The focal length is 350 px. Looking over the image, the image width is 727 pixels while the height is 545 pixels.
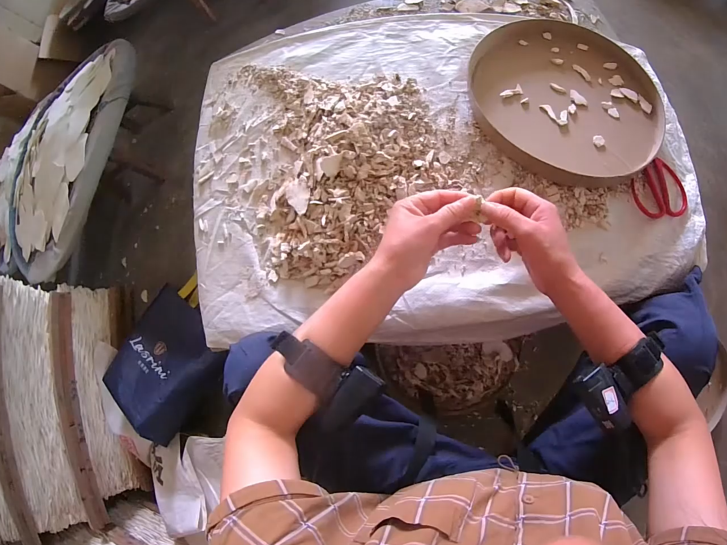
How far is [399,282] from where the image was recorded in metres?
0.320

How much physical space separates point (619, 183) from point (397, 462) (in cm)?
48.8

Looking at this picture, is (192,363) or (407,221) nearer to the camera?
(407,221)

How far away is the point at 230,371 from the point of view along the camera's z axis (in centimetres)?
36.2

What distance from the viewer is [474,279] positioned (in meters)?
0.430

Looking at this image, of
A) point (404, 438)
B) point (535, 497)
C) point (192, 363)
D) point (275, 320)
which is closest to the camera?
point (535, 497)

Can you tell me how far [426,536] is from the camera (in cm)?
19.5

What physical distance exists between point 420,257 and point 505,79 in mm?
345

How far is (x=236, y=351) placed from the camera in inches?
14.58

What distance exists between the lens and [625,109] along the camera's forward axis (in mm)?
379

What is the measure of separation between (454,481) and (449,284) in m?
0.247

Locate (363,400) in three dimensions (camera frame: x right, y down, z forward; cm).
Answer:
(-0.1, 11.7, 30.4)

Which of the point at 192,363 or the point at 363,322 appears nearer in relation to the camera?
the point at 363,322

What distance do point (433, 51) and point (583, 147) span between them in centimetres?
28.1

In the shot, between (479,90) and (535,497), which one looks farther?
(479,90)

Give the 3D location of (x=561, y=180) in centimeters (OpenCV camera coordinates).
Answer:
(26.5, -13.2, 40.9)

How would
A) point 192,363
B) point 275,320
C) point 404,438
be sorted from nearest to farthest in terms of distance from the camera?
point 404,438 → point 275,320 → point 192,363

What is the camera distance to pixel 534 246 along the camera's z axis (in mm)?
287

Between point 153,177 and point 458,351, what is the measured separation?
114.5cm

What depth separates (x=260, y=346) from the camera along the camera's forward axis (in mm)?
360

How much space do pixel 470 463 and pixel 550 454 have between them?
4.47 inches

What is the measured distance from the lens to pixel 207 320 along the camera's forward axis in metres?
0.550

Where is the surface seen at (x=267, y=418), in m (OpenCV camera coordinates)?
(-0.090, 0.128, 0.284)
